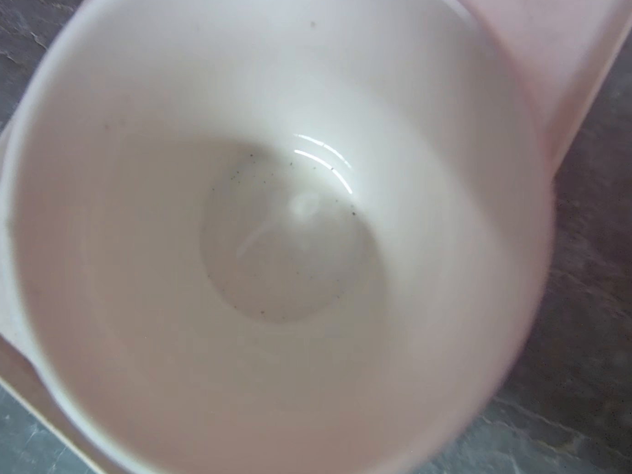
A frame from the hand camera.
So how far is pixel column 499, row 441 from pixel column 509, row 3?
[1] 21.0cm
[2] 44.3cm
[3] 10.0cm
1
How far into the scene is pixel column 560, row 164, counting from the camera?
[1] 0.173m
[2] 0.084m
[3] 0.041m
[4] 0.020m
1
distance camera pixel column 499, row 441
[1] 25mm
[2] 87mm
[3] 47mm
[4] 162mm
4
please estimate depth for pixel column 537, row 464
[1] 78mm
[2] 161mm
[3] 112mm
2
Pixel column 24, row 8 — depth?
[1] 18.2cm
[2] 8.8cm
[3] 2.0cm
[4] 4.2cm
1
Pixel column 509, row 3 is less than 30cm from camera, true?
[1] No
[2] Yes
2
